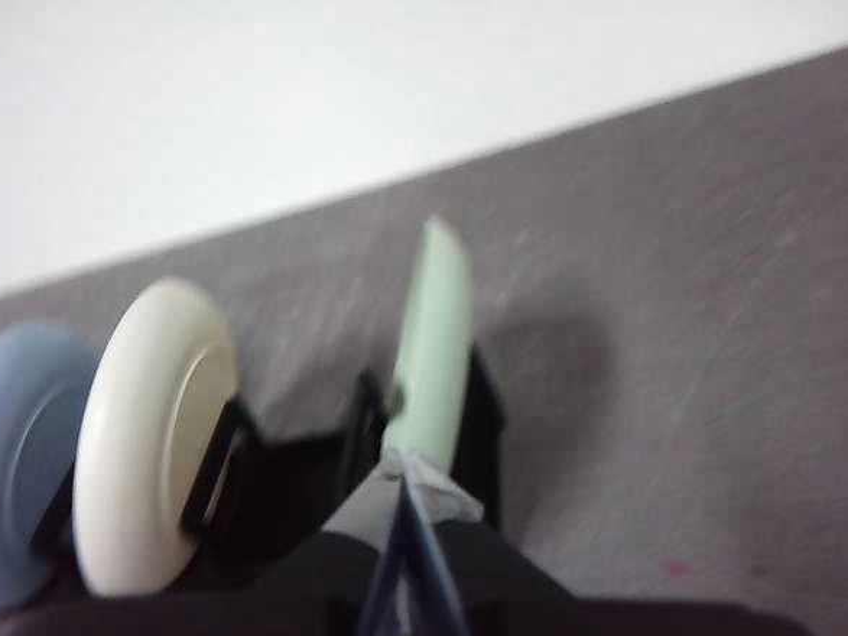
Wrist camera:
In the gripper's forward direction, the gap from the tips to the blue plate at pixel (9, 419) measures 24.5 cm.
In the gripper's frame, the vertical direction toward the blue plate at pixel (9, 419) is down.
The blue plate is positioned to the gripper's left.
